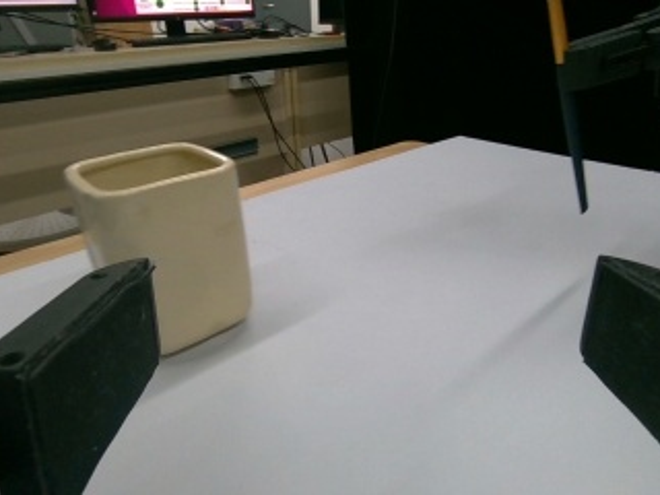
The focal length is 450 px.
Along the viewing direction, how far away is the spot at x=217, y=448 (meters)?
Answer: 0.21
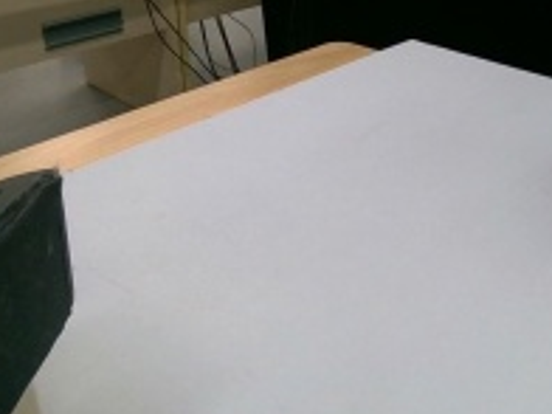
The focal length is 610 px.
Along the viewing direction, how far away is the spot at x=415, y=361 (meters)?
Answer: 0.27
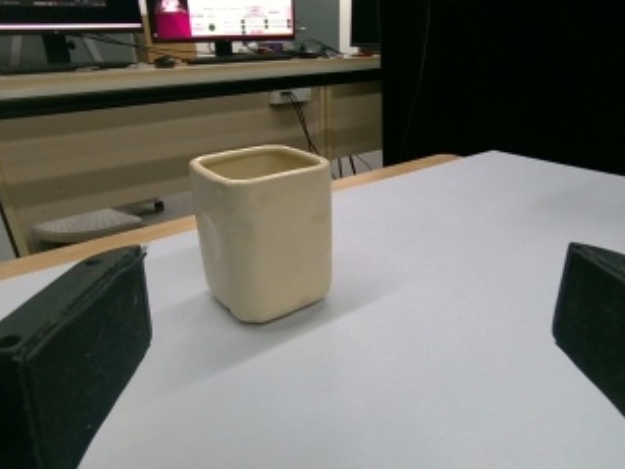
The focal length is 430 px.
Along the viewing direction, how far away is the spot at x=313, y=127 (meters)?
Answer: 1.76
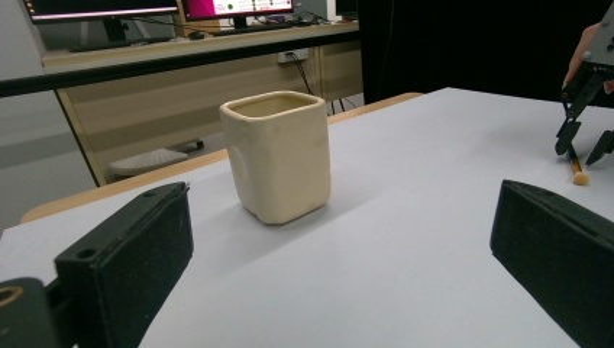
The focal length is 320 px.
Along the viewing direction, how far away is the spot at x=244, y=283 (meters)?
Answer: 0.24
